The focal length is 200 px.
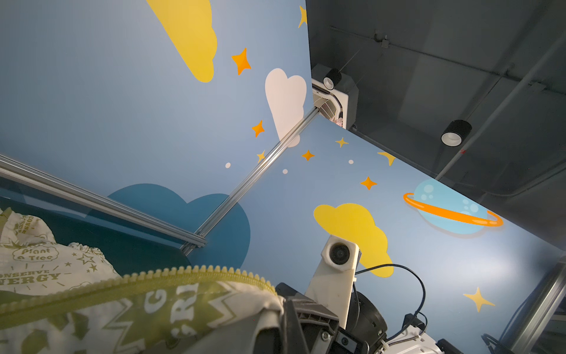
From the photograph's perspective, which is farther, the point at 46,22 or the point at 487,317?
the point at 487,317

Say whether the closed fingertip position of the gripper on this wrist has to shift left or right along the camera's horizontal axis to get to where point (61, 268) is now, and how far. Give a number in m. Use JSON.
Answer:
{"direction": "left", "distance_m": 0.355}

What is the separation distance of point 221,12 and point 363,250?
0.821 meters

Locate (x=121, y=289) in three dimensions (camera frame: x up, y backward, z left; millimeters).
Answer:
(-38, -88, 70)

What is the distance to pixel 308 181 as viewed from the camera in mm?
903

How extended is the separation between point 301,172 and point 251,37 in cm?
51.3

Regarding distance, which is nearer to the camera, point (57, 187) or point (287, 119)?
point (57, 187)

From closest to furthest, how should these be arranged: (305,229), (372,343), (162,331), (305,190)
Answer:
1. (162,331)
2. (372,343)
3. (305,229)
4. (305,190)

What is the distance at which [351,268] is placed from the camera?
20.3cm

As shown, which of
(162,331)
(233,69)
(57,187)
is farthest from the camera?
(233,69)

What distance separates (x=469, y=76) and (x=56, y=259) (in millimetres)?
3061

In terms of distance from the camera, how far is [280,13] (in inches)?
23.80

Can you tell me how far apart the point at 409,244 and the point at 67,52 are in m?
1.034

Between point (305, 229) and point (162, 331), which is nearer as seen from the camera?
point (162, 331)

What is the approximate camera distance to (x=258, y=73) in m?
0.670

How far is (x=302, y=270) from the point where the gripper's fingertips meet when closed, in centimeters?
72.6

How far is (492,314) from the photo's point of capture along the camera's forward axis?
61.1 cm

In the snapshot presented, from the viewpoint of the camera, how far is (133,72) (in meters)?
0.447

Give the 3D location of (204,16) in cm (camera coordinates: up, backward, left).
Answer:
(40.4, -47.6, 17.9)

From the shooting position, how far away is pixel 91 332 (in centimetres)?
8.3

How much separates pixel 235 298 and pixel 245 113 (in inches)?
28.48

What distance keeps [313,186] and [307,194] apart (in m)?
0.046

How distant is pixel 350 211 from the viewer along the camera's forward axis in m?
0.818

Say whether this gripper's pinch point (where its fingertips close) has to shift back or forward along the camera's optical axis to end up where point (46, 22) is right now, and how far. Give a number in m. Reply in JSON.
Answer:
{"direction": "forward", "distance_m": 0.240}

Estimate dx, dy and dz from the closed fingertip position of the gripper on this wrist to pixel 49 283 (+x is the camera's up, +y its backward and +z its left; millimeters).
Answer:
(-72, -207, 349)

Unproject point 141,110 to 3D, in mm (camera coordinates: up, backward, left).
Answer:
(201, -499, 346)

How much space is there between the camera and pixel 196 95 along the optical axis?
1.874 feet
